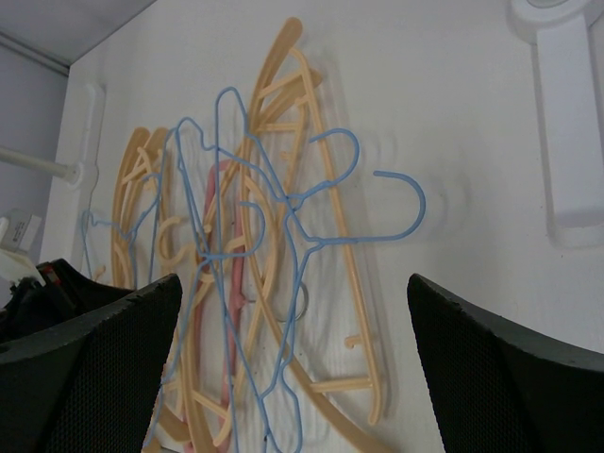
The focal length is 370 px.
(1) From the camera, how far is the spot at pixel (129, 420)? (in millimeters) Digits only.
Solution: 104
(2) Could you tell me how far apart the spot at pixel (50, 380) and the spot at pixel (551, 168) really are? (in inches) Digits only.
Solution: 11.4
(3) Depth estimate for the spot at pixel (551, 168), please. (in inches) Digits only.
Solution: 9.8
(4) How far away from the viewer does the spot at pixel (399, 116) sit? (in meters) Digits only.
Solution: 0.342
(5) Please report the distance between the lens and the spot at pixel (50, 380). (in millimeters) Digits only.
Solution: 71
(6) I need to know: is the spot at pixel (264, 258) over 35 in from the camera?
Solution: No
